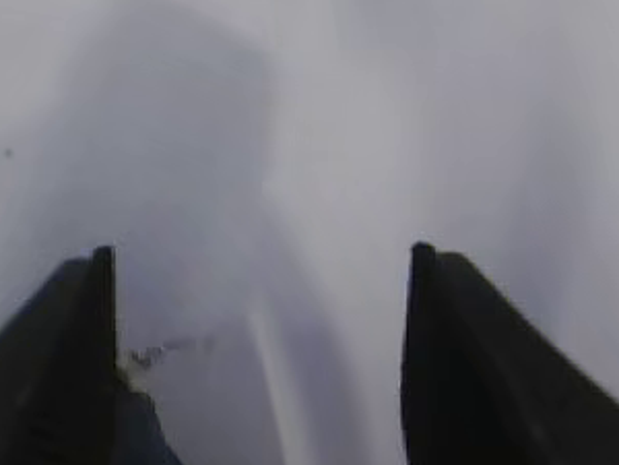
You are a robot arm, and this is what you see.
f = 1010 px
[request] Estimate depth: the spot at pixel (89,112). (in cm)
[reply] Approximately 29.7 cm.
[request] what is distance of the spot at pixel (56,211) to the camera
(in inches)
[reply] Approximately 11.5 in.
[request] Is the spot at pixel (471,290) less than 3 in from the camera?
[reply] No.
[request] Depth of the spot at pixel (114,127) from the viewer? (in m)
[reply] Approximately 0.296 m.
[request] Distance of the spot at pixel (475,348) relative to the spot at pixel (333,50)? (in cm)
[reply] Approximately 21.5 cm.
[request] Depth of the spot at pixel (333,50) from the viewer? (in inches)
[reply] Approximately 11.9 in.
